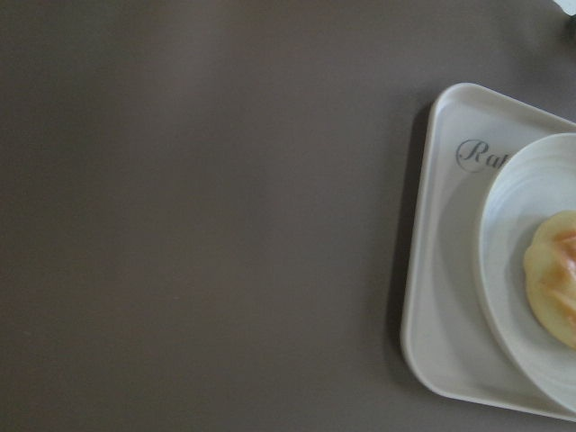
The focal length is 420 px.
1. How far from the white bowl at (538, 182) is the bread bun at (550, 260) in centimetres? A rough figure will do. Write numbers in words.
Seven centimetres
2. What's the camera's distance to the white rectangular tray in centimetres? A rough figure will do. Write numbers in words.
Twenty-nine centimetres
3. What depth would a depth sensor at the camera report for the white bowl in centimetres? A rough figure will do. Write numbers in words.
Thirty-three centimetres
